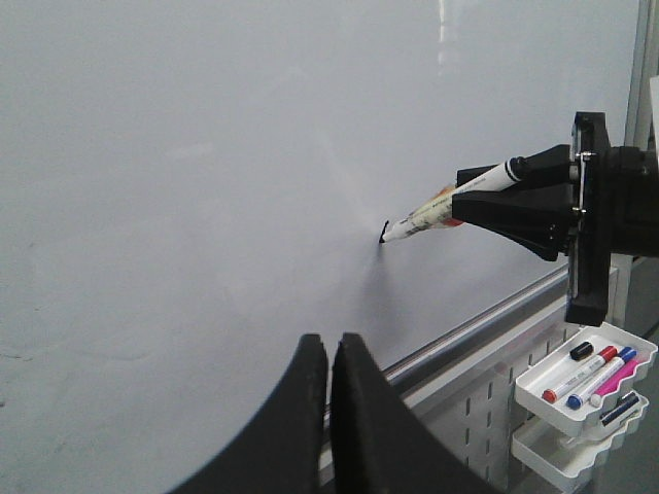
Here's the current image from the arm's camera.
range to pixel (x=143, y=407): 12 in
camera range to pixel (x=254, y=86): 12 in
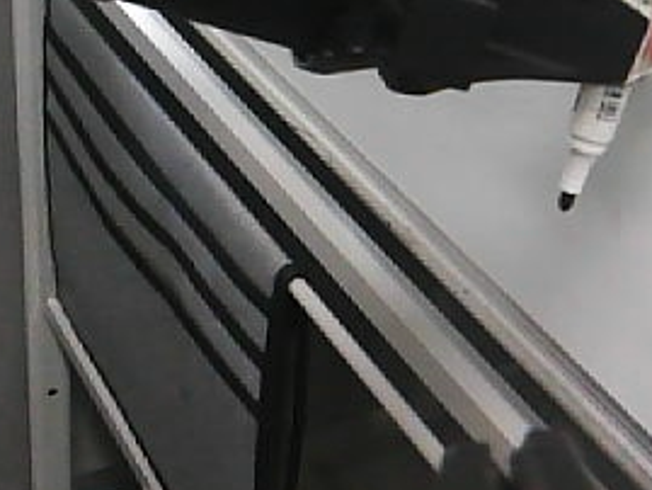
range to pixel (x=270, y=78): 24 in
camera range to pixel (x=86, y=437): 50 in
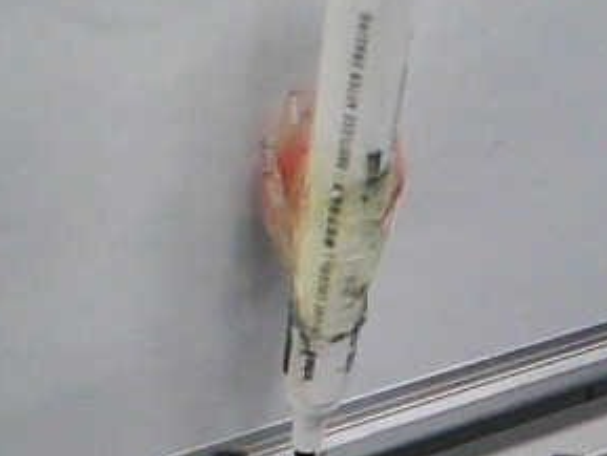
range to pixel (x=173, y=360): 9 in
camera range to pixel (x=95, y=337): 9 in
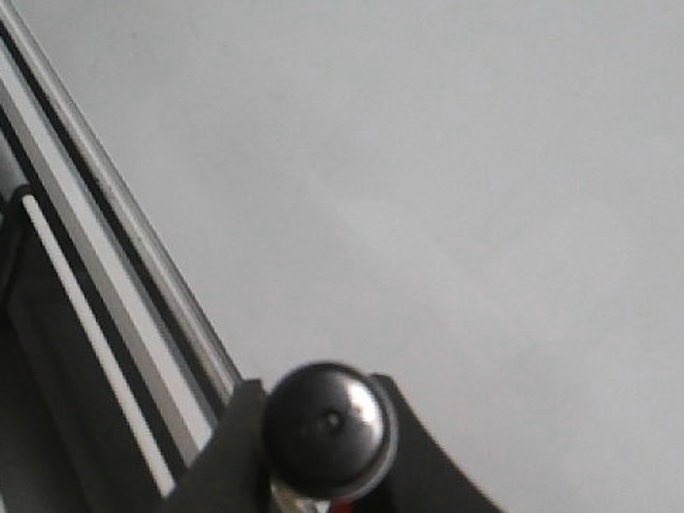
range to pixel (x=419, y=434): 4 in
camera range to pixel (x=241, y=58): 13 in
